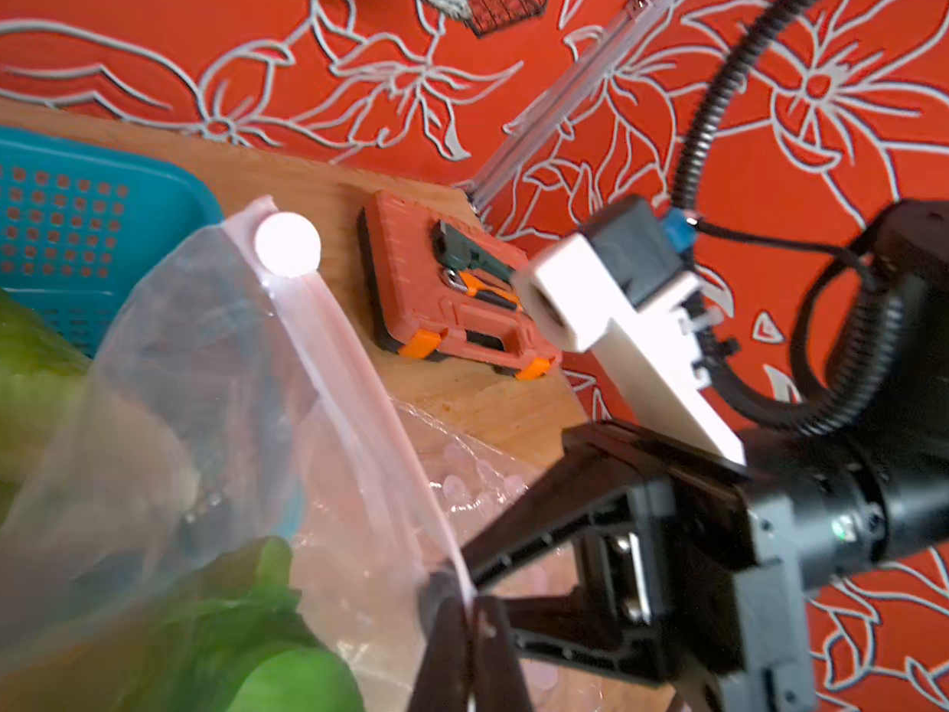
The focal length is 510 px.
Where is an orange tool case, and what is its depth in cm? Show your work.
Location: (448, 311)
Edges: (360, 218), (494, 367)
Span in the image = sqrt((494 - 360)**2 + (367 - 218)**2) = 200 px
Actual span ~ 22.7 cm
Distance = focal length * actual span / span in the image = 510 * 22.7 / 200 = 57.9 cm
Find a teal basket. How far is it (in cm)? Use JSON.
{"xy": [65, 216], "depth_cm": 33.9}
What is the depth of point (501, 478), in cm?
56.9
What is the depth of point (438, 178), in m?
0.848
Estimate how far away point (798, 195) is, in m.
0.641
